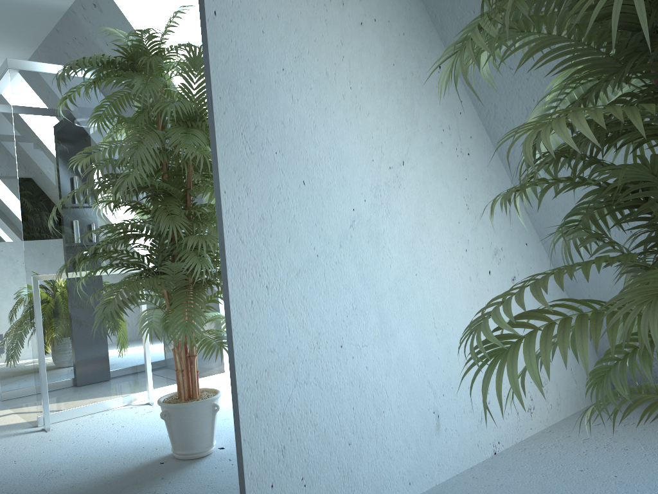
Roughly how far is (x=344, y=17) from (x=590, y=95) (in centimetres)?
109

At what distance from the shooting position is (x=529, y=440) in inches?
94.0

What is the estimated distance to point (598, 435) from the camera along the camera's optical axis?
238 cm

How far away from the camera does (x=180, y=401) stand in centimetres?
145

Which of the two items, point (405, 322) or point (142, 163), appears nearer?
point (142, 163)

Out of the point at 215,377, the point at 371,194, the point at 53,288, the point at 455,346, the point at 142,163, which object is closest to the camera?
the point at 53,288

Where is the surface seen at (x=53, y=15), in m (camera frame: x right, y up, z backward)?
(-0.63, 0.53, -1.30)

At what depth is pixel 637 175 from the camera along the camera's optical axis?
3.05 ft

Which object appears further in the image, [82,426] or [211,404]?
[211,404]

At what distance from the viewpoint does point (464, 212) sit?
2.23 metres

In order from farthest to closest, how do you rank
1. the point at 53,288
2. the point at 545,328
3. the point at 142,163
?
the point at 142,163 > the point at 53,288 > the point at 545,328

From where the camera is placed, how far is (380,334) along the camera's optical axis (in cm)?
189

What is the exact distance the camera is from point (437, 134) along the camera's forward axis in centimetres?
215

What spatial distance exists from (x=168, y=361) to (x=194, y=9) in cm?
93

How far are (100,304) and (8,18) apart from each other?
66 centimetres

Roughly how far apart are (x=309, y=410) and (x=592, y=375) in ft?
2.90

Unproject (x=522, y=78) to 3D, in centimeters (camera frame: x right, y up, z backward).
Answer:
(72, 62, -211)

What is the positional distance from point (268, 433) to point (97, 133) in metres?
0.91

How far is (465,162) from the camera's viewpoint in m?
2.25

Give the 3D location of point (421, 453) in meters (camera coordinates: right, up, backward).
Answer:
(0.32, -0.72, -1.99)

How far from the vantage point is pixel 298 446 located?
1655 millimetres

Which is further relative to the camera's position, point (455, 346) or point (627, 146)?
point (455, 346)

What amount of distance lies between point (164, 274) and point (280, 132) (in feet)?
1.79
